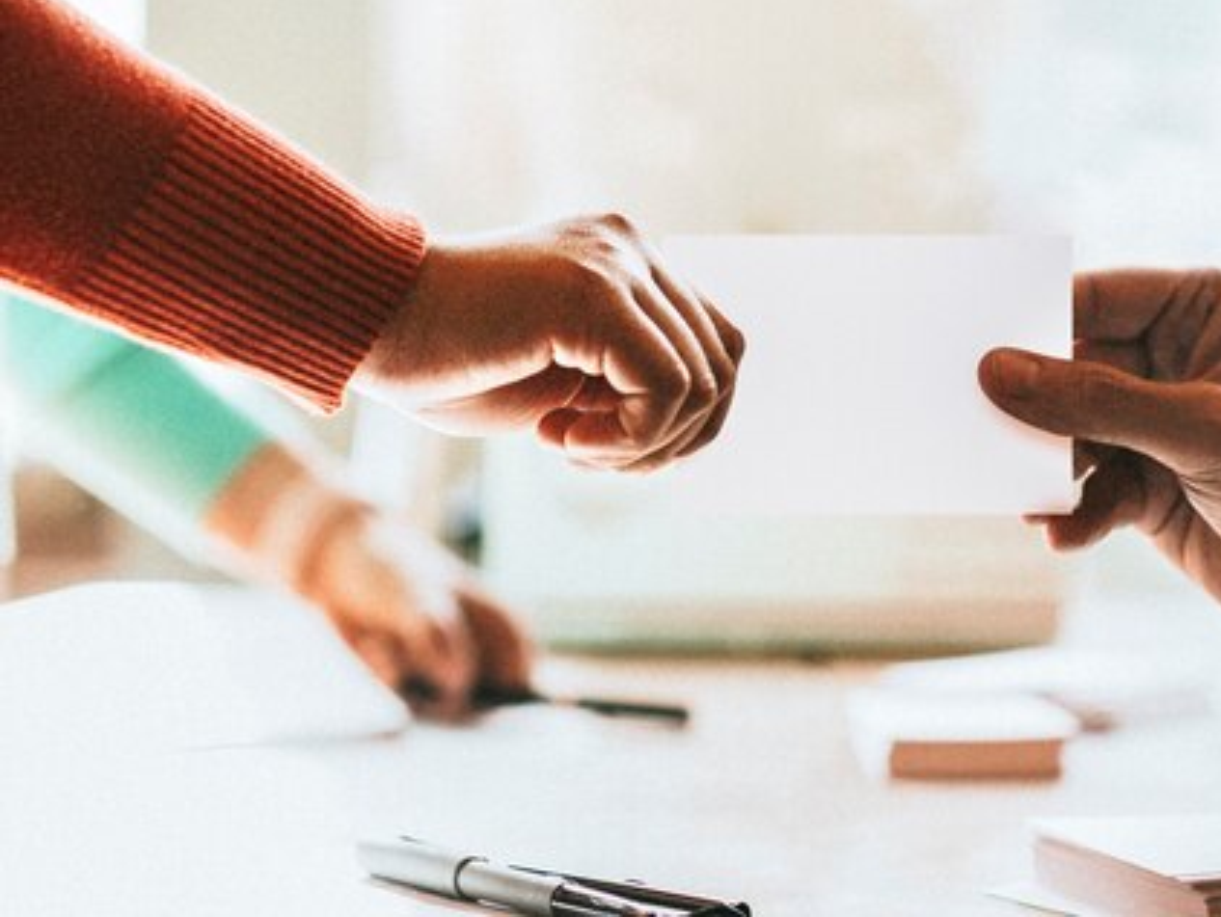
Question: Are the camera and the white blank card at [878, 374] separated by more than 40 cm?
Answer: yep

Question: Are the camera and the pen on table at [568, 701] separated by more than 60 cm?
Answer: yep

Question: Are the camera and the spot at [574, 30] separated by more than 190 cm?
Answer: nope

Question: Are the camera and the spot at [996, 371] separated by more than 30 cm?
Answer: yep

